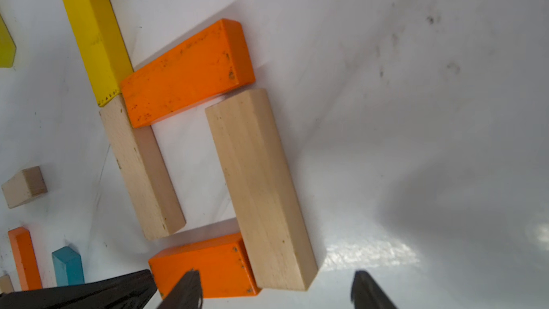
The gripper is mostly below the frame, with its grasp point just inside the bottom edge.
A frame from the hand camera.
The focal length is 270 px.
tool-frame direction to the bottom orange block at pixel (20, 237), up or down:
down
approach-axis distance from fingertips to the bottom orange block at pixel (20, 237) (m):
0.182
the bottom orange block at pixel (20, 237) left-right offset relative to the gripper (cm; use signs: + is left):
31.9
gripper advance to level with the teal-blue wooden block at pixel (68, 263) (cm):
12.1
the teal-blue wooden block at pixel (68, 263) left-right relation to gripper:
left
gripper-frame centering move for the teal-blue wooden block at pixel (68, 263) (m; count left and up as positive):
[0.205, -0.136]
